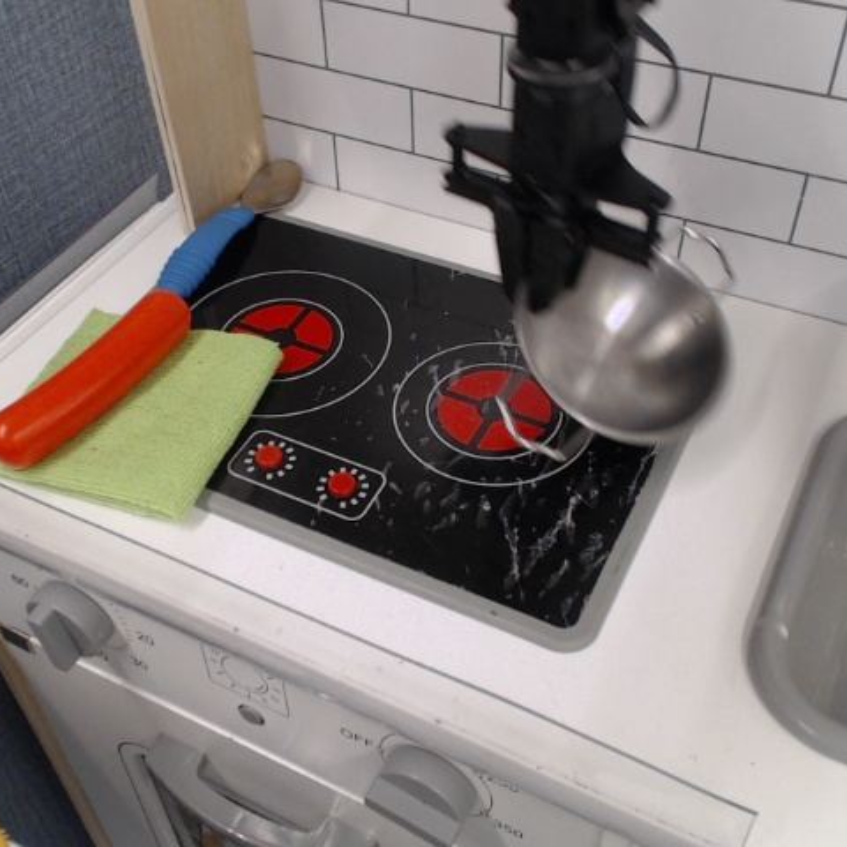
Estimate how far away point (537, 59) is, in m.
0.39
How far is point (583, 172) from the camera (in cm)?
42.0
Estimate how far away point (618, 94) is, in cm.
41.7
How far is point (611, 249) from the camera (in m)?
0.43
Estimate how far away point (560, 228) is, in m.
0.42
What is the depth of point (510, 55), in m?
0.40
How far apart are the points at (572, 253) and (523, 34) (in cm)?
8.8
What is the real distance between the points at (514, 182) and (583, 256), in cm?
4.6
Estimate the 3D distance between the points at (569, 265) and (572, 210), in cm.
2.2
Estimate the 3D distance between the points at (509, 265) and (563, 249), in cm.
3.2
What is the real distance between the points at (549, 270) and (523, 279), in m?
0.02
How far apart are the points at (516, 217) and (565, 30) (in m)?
0.08
